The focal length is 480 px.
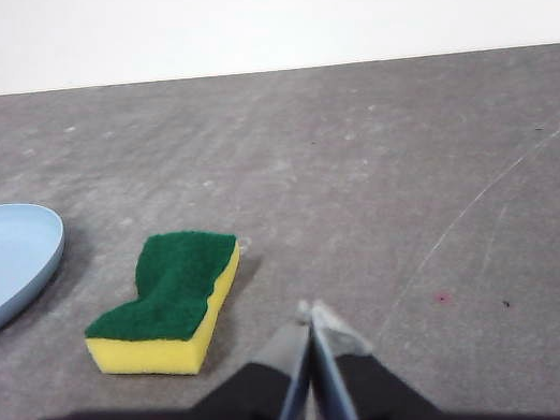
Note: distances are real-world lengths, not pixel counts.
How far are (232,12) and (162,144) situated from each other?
0.28 metres

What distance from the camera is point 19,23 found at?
33.71 inches

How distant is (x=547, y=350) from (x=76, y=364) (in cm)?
27.5

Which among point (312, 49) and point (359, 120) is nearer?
point (359, 120)

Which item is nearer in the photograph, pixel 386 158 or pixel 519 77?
pixel 386 158

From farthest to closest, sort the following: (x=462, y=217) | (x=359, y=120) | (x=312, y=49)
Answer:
(x=312, y=49)
(x=359, y=120)
(x=462, y=217)

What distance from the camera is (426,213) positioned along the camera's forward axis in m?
0.37

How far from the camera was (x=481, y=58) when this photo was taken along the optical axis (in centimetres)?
66.1

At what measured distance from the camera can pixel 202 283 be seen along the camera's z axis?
31.0cm

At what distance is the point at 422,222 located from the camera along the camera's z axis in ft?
1.20

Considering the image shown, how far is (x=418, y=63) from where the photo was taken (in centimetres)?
68.9

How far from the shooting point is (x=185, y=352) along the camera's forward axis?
0.26 meters

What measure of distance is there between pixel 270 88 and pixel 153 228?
13.95 inches

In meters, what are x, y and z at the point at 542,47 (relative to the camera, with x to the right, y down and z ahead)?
(0.363, -0.225, 0.657)

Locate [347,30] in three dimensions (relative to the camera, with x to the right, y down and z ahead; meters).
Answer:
(0.101, -0.268, 0.729)

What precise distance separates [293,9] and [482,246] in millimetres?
532

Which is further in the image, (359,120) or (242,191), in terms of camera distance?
(359,120)

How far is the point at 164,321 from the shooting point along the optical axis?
269 mm

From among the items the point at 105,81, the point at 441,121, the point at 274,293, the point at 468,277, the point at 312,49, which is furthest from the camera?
the point at 105,81

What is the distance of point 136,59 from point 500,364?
0.77 m

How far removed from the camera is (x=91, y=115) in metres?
0.75

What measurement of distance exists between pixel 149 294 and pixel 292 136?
0.977 feet

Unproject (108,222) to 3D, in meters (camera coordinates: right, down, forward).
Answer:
(-0.156, 0.012, 0.457)
